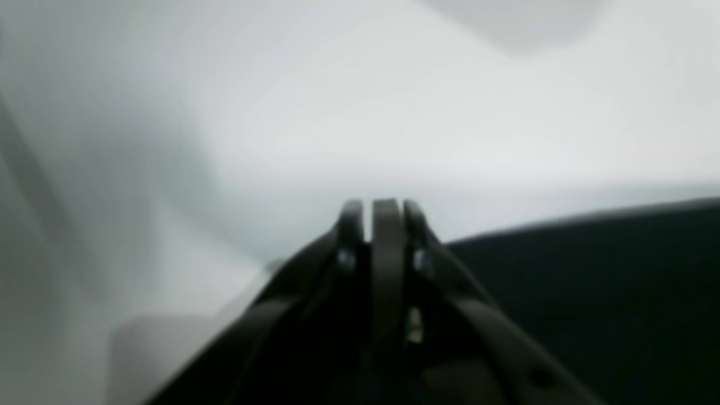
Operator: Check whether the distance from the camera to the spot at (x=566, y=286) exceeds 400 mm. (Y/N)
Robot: N
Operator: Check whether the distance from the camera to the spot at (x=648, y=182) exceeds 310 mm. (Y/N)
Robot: N
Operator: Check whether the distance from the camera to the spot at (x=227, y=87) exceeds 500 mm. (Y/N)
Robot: N
